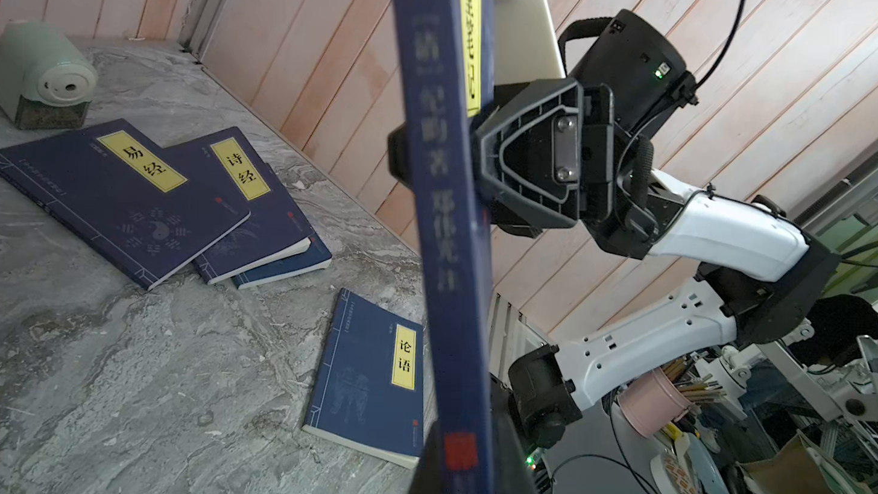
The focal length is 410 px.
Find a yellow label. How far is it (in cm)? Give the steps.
Pixel: (120, 143)
Edges: (108, 134), (176, 186)
Size in pixels = sqrt((176 - 108)^2 + (186 - 134)^2) = 86 px
True size ≈ 9.2 cm
Distance = focal length * true size / size in pixels = 410 * 9.2 / 86 = 43.9 cm
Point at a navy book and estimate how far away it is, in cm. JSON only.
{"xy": [144, 208], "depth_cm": 42.1}
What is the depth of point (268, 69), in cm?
73.9
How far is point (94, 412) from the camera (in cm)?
29.7
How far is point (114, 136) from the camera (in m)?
0.455
